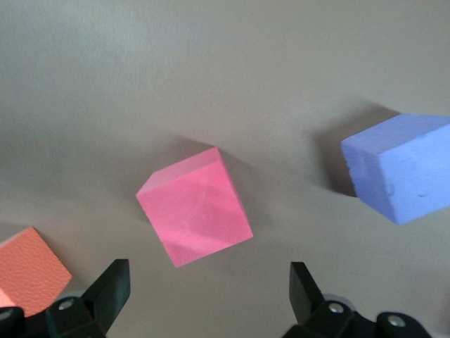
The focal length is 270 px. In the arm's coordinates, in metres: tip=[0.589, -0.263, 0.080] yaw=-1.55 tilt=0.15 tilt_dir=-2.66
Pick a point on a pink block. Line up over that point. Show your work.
Pink block: pixel (190, 201)
Where the gripper would land: (209, 253)
Gap right in the image ≈ -0.011 m
Gap up in the image ≈ 0.039 m
Image right, in the arm's axes = (cos(yaw), sin(yaw)) = (cos(-1.55), sin(-1.55)) = (0.021, -1.000)
Image up, in the arm's axes = (-sin(yaw), cos(yaw)) = (1.000, 0.021)
Move = gap right · image right + gap up · image up = -0.011 · (0.021, -1.000) + 0.039 · (1.000, 0.021) = (0.039, 0.012) m
Target = tip + move = (0.589, -0.263) + (0.039, 0.012) = (0.628, -0.251) m
Distance to move = √(0.039² + 0.012²) = 0.041 m
Lined up to begin with (within 0.02 m)? 0.041 ≥ 0.02, so no
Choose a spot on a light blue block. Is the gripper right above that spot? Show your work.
Light blue block: pixel (397, 160)
Where the gripper would land: (209, 253)
Gap right in the image ≈ 0.128 m
Gap up in the image ≈ 0.062 m
Image right, in the arm's axes = (cos(yaw), sin(yaw)) = (cos(-1.55), sin(-1.55)) = (0.021, -1.000)
Image up, in the arm's axes = (-sin(yaw), cos(yaw)) = (1.000, 0.021)
Move = gap right · image right + gap up · image up = 0.128 · (0.021, -1.000) + 0.062 · (1.000, 0.021) = (0.065, -0.127) m
Target = tip + move = (0.589, -0.263) + (0.065, -0.127) = (0.654, -0.390) m
Distance to move = √(0.065² + (-0.127)²) = 0.143 m
Lined up (within 0.02 m)? 0.143 ≥ 0.02, so no
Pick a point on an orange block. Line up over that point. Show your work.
Orange block: pixel (35, 277)
Where the gripper would land: (209, 253)
Gap right in the image ≈ -0.142 m
Gap up in the image ≈ -0.032 m
Image right, in the arm's axes = (cos(yaw), sin(yaw)) = (cos(-1.55), sin(-1.55)) = (0.021, -1.000)
Image up, in the arm's axes = (-sin(yaw), cos(yaw)) = (1.000, 0.021)
Move = gap right · image right + gap up · image up = -0.142 · (0.021, -1.000) + (-0.032) · (1.000, 0.021) = (-0.035, 0.141) m
Target = tip + move = (0.589, -0.263) + (-0.035, 0.141) = (0.554, -0.122) m
Distance to move = √((-0.035)² + 0.141²) = 0.145 m
Lined up to begin with (within 0.02 m)? 0.145 ≥ 0.02, so no
